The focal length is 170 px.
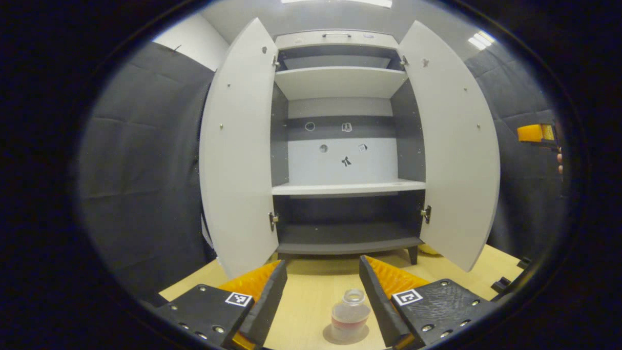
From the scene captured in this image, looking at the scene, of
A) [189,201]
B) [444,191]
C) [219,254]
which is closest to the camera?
[219,254]

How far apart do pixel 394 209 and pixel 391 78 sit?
2.145ft

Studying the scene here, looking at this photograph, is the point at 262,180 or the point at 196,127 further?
the point at 196,127

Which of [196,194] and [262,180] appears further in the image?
[196,194]

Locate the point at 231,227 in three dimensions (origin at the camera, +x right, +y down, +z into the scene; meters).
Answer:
(-0.156, 0.114, 0.279)

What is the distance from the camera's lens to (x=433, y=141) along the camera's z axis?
0.371m

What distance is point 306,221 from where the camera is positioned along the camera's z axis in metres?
0.721

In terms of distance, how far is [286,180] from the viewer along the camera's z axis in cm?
74.4

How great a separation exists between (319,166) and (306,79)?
1.478ft

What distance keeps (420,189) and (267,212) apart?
493 millimetres

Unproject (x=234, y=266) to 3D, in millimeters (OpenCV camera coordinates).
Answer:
(-155, 205, 255)

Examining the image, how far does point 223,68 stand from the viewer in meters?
0.236

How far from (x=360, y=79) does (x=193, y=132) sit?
114.4 cm

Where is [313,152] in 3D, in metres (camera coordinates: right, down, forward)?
(0.013, -0.119, 0.769)

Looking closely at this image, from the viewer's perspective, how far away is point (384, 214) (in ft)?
2.220

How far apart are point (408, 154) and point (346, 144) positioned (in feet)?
0.957

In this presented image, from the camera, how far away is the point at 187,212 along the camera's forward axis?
863 millimetres

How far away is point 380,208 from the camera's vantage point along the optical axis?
0.678m

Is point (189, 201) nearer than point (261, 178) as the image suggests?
No

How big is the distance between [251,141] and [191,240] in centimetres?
102.2

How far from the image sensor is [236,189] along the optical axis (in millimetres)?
317

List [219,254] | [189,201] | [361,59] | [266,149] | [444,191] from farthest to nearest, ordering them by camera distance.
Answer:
[189,201] → [361,59] → [266,149] → [444,191] → [219,254]

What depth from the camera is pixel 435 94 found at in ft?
1.024
